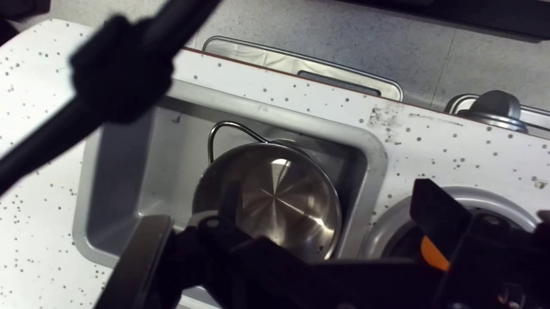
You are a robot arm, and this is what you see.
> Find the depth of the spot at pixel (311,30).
about 79.9 cm
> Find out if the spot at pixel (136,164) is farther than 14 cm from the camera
yes
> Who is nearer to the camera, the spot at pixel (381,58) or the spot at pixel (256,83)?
the spot at pixel (256,83)
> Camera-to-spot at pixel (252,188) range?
about 28.7 cm
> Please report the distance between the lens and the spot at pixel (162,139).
about 34.8 cm
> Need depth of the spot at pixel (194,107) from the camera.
about 32.7 cm
